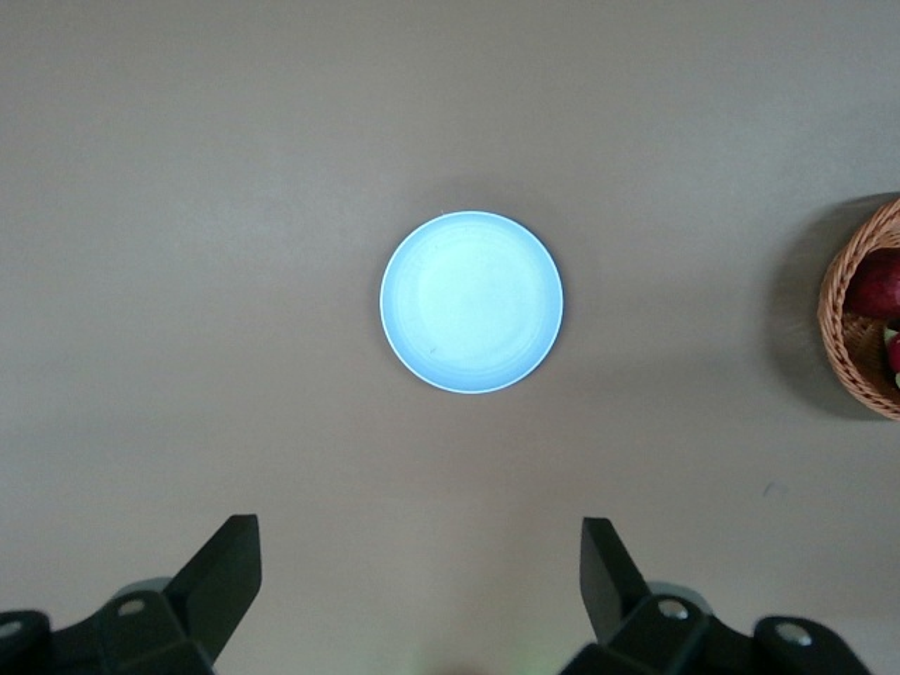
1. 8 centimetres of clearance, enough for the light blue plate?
No
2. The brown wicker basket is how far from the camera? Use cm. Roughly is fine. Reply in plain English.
The distance between the lens and the brown wicker basket is 59 centimetres.
